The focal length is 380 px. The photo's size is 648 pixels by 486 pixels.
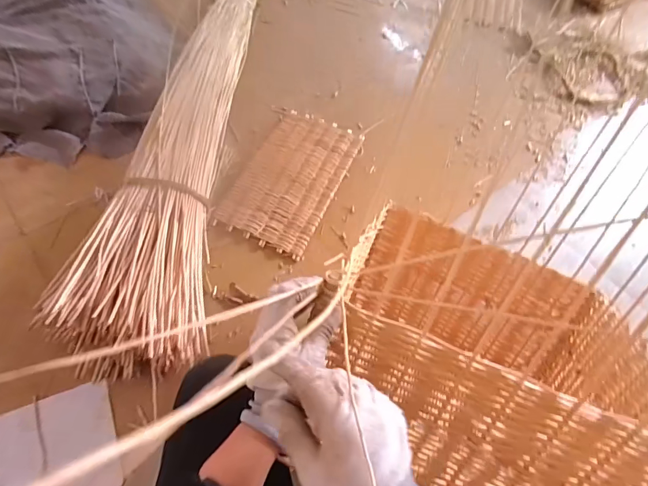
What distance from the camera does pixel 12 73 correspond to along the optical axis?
1.11 m

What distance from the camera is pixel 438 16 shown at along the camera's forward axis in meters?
1.62

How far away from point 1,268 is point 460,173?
125.6 cm

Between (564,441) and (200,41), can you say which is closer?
(564,441)

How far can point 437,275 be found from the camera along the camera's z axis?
82.5cm

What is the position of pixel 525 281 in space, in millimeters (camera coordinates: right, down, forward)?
(420, 81, 800)

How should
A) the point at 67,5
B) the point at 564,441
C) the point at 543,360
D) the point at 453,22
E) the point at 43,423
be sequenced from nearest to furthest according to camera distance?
the point at 564,441 < the point at 43,423 < the point at 543,360 < the point at 67,5 < the point at 453,22

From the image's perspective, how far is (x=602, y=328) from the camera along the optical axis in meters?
0.70

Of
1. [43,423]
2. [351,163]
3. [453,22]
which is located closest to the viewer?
[43,423]

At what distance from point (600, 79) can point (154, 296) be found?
1790 mm

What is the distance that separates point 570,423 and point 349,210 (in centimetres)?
75.7

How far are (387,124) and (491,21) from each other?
0.83 metres

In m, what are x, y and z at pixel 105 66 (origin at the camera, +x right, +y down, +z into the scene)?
(-0.640, -0.516, 1.124)

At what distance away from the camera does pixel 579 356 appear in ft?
2.38

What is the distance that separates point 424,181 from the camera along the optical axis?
1.18 meters

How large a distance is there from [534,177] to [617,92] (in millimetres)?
696

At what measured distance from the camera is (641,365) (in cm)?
58.2

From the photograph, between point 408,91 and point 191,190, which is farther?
point 408,91

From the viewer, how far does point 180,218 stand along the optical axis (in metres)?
0.86

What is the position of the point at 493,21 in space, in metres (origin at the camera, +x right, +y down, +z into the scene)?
(0.725, -0.949, 1.646)

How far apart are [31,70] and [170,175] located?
0.64 meters

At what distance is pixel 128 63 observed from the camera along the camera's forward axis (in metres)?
1.16

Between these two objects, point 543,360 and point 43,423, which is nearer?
point 43,423
